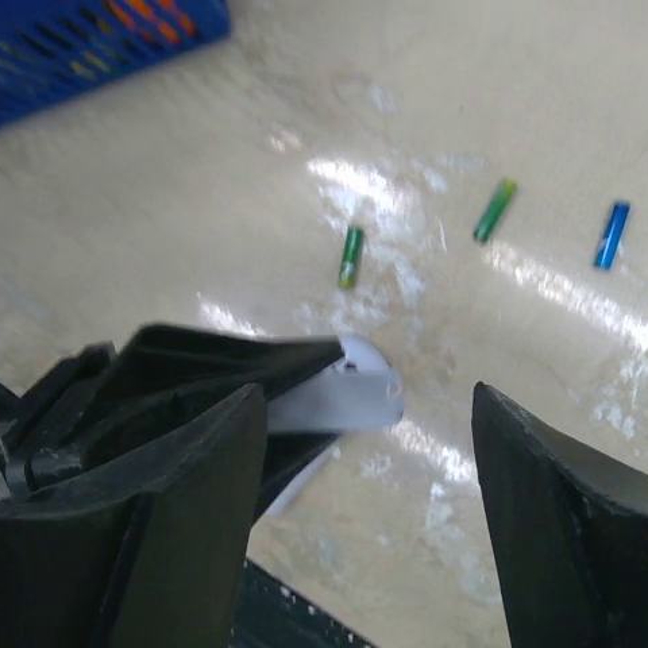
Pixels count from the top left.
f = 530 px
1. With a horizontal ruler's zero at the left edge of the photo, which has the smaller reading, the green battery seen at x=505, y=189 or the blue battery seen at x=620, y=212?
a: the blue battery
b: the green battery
b: the green battery
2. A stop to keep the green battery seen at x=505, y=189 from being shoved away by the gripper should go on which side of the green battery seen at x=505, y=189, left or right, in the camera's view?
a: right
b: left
a: right
